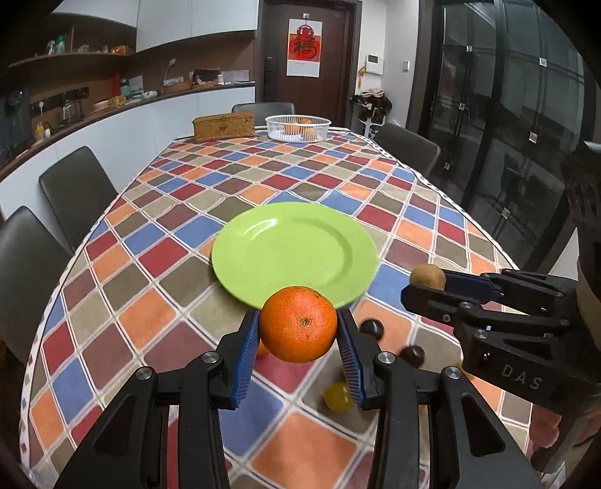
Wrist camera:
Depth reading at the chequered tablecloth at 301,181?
Roughly 50.6 cm.
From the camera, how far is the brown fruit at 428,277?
Roughly 13.3 cm.
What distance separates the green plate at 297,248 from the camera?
Roughly 32.4 cm.
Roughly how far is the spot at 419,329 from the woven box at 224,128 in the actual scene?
Roughly 92.2 cm.
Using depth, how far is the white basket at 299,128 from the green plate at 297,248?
Roughly 62.2 cm.
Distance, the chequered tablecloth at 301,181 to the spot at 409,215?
Roughly 25.0 cm.
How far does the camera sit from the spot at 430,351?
Roughly 21.2 cm.
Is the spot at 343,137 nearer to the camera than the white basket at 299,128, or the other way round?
The white basket at 299,128.
